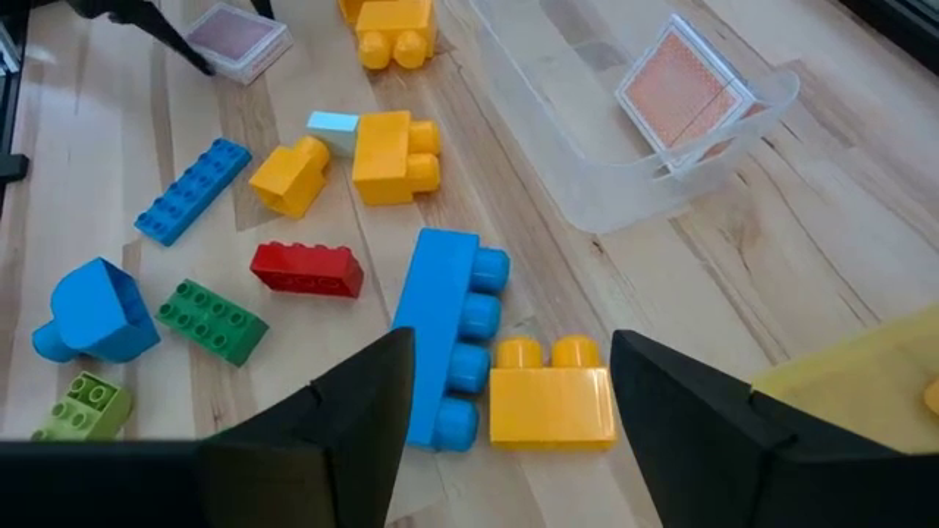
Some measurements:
Looking across the image horizontally, which side of the blue brick near x=178, y=207 are the gripper fingers on?
Answer: right
Moving the gripper left: does that take it toward the yellow brick near x=288, y=181?
Answer: Yep.
If the gripper travels 60 centimeters the way it's pointing, do its fingertips stop short of the point level with the yellow brick near x=288, y=181?
Answer: Nope.
